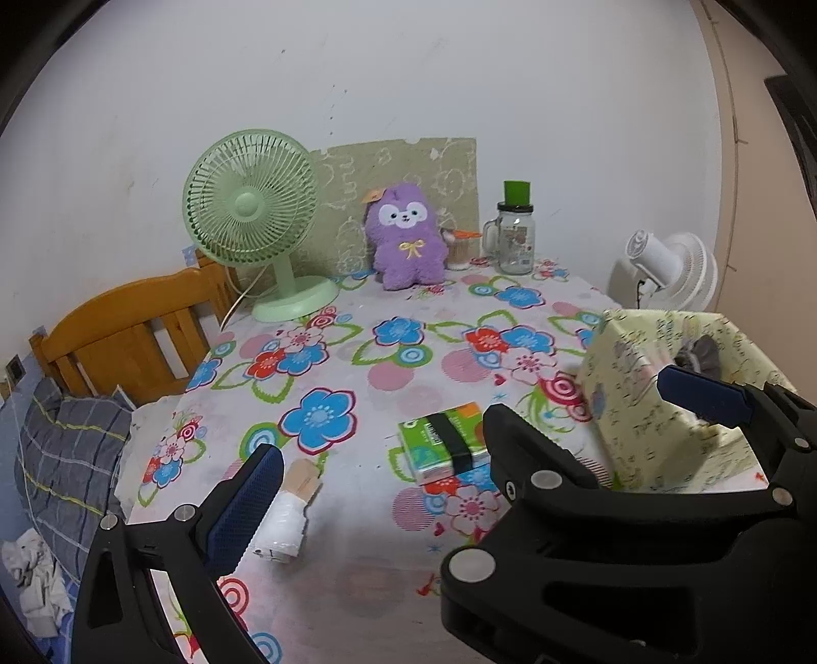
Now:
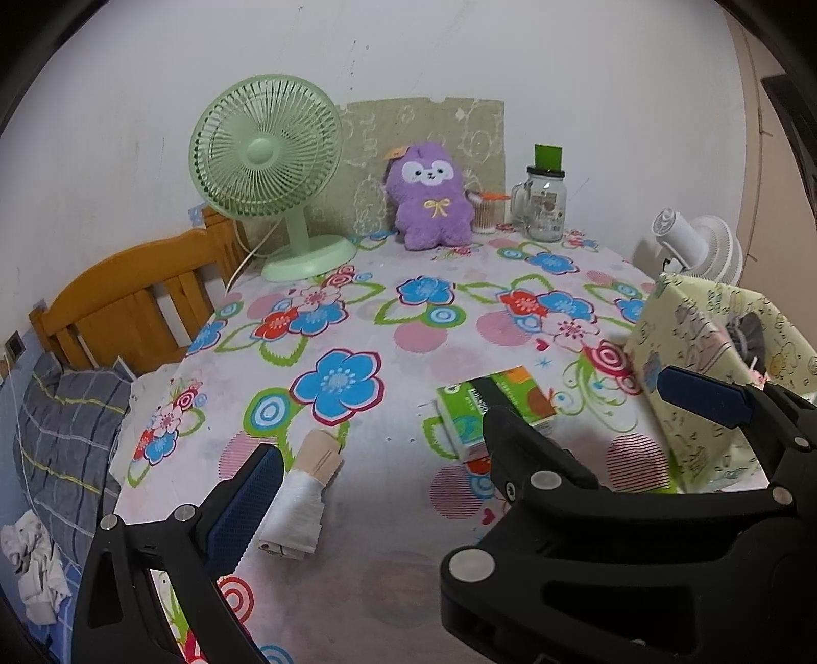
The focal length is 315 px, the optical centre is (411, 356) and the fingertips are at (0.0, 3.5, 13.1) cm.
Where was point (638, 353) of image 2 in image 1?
[587, 384]
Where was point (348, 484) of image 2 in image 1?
[325, 503]
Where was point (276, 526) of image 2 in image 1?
[267, 535]
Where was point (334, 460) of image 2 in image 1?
[314, 484]
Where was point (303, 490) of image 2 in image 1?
[289, 507]
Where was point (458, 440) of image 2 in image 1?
[414, 466]
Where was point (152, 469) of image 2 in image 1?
[160, 492]
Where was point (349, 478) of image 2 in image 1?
[326, 498]
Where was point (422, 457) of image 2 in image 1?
[386, 481]
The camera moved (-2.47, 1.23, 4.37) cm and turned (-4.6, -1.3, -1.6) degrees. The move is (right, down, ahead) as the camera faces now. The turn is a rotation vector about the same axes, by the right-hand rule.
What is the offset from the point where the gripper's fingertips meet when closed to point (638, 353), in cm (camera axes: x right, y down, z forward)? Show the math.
In image 1: (587, 384)
Lens distortion: too large to triangulate
Estimated depth ≈ 22.9 cm
Right of the camera ≈ 20.3 cm
Down from the camera ≈ -0.3 cm
Offset = (right, down, depth) - fingertips = (20.3, -0.3, 22.9) - (0.0, 3.5, 13.1) = (20.3, -3.8, 9.8) cm
Between the fingers? no
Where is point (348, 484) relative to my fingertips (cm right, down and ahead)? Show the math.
In image 1: (325, 503)
Lens distortion: too large to triangulate
Estimated depth ≈ 19.4 cm
Right of the camera ≈ -4.2 cm
Down from the camera ≈ 8.5 cm
Offset = (right, down, depth) - fingertips = (-4.2, 8.5, 19.4) - (0.0, 3.5, 13.1) = (-4.2, 5.0, 6.3) cm
Between the fingers? no
